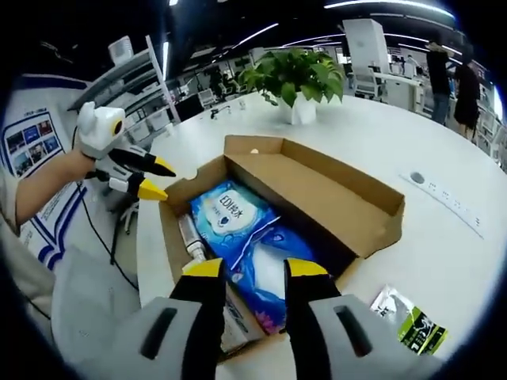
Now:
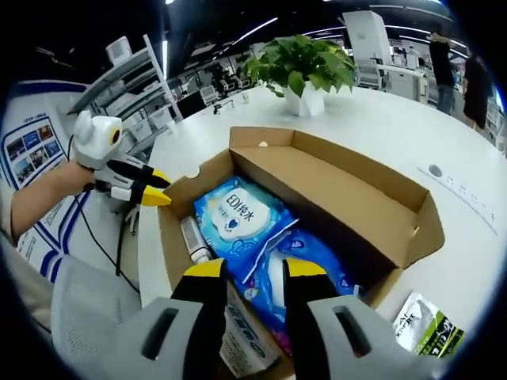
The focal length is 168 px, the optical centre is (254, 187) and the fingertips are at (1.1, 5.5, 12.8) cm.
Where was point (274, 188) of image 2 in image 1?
[261, 190]
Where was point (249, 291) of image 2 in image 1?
[235, 276]
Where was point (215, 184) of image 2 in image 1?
[210, 185]
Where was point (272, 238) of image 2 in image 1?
[256, 232]
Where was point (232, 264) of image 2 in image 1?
[223, 255]
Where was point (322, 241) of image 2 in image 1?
[298, 235]
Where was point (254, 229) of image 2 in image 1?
[243, 225]
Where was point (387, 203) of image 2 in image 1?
[364, 207]
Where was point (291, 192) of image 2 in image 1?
[275, 195]
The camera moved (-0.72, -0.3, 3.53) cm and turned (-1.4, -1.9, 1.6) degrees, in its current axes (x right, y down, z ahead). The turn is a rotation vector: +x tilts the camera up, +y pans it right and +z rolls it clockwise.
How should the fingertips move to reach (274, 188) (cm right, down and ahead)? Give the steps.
In image 1: (261, 190)
Lens distortion: small
With the camera's turn undone = (261, 190) rotated by (1.4, 1.9, -1.6) degrees = (267, 186)
Parallax in x = 267 − 274 = -7 px, too small to triangulate
Depth ≈ 20.6 cm
Right of the camera = (x − centre x) × depth ÷ focal length = (274 − 254) × 20.6 ÷ 168 = 2.5 cm
Down from the camera = (y − centre y) × depth ÷ focal length = (188 − 187) × 20.6 ÷ 168 = 0.1 cm
Offset = (right, down, depth) − fingertips = (2.5, 0.1, 20.6) − (1.1, 5.5, 12.8) = (1.4, -5.4, 7.8) cm
If I closed now, would that point be between the fingertips? no
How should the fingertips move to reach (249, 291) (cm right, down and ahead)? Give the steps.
In image 1: (235, 276)
Lens distortion: too large to triangulate
Depth ≈ 13.9 cm
Right of the camera ≈ -0.5 cm
Down from the camera ≈ 10.1 cm
Offset = (right, down, depth) − fingertips = (-0.5, 10.1, 13.9) − (1.1, 5.5, 12.8) = (-1.6, 4.6, 1.1) cm
If I closed now, would that point be between the fingertips? no
